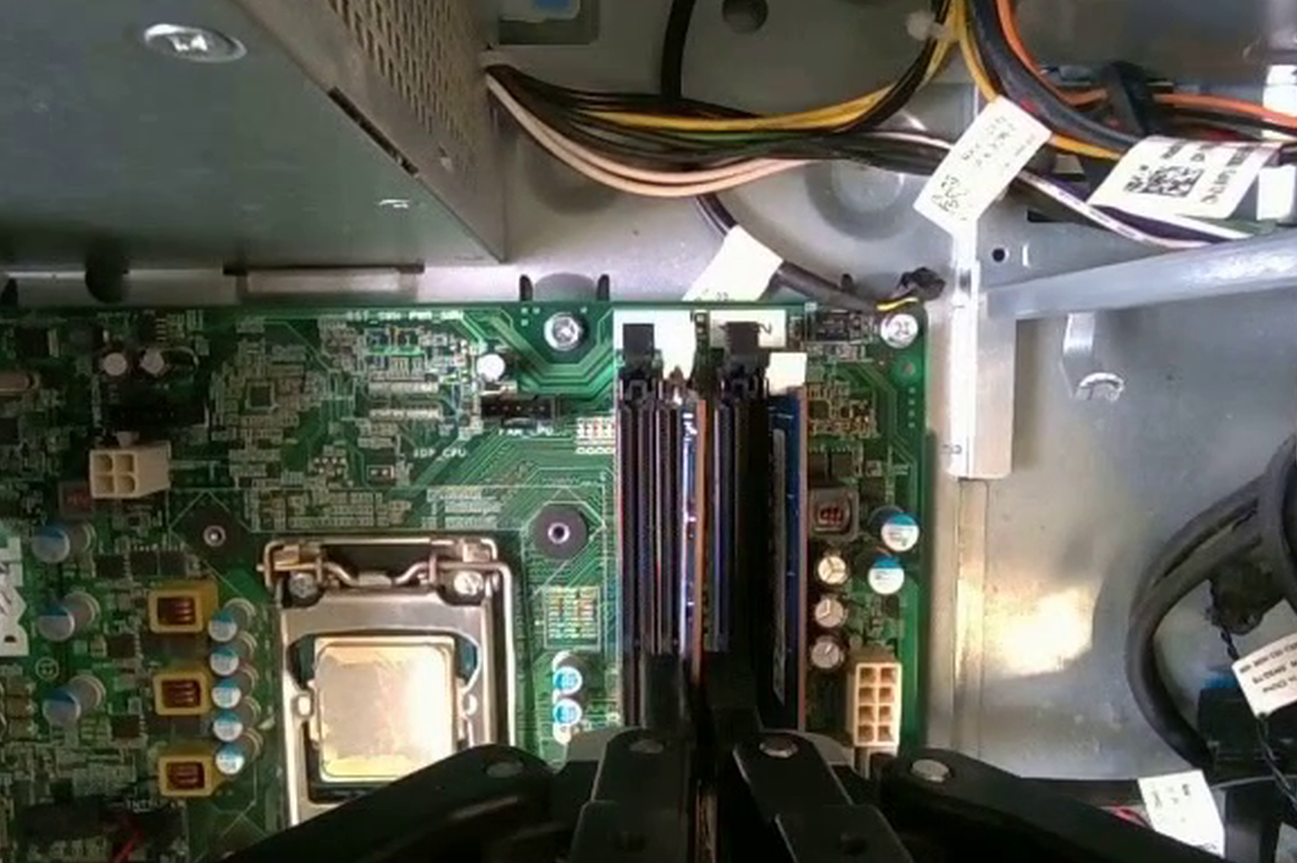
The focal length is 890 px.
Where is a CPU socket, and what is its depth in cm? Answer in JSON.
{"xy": [396, 625], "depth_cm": 19.1}
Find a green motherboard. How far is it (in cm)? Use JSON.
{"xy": [212, 536], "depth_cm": 19.3}
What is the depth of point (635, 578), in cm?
16.5
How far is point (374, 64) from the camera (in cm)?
8.8
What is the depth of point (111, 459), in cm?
18.3
